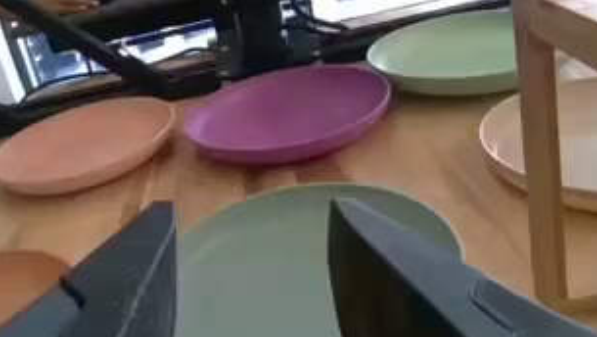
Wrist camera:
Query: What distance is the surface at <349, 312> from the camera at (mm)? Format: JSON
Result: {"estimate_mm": 99}
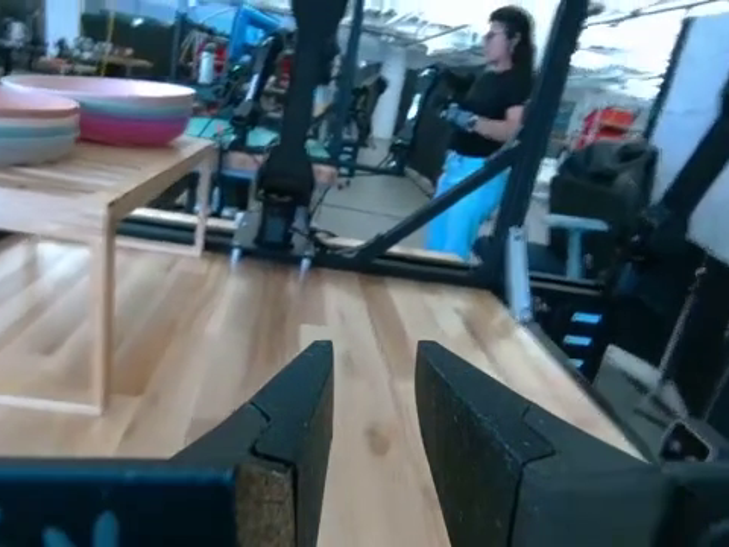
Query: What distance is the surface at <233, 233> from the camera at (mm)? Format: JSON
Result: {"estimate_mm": 798}
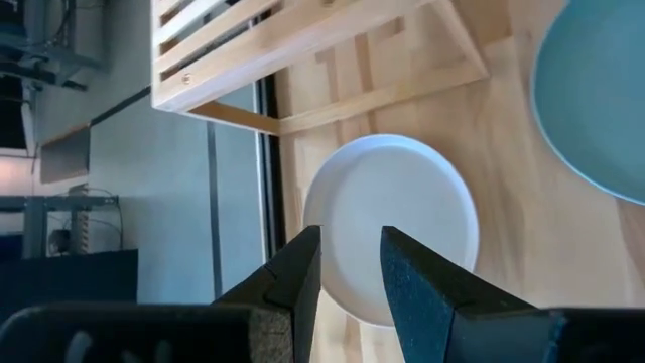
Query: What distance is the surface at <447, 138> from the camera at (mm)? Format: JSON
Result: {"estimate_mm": 303}
